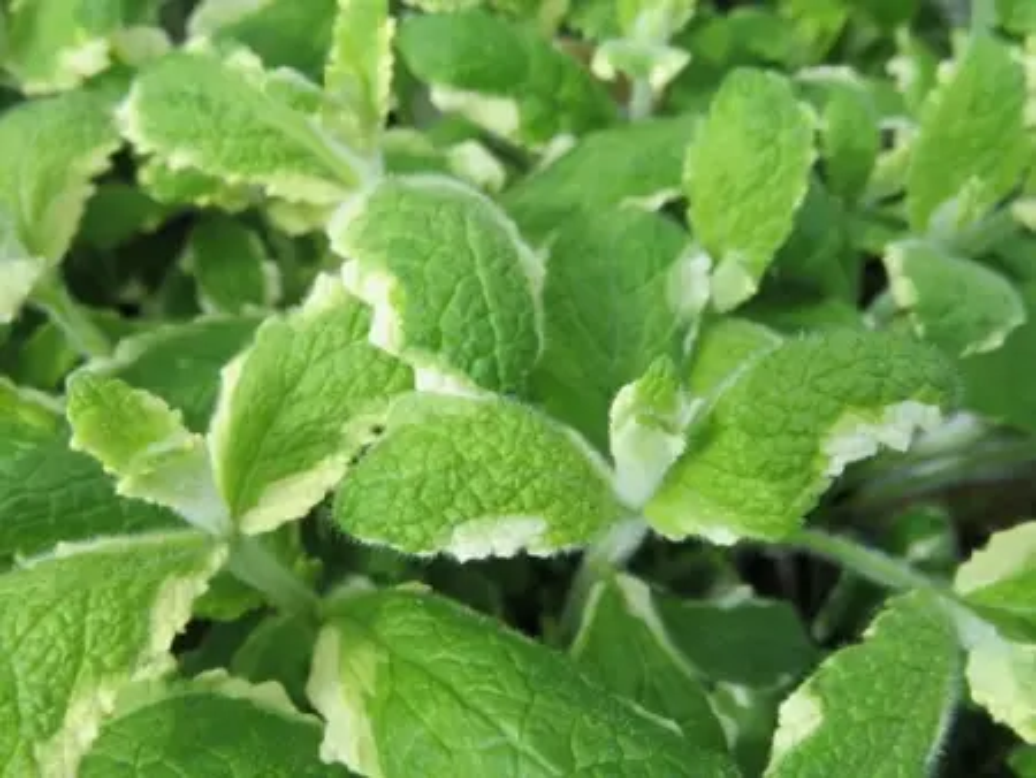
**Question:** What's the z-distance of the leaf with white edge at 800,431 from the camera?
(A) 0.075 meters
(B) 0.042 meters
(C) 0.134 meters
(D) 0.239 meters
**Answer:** D

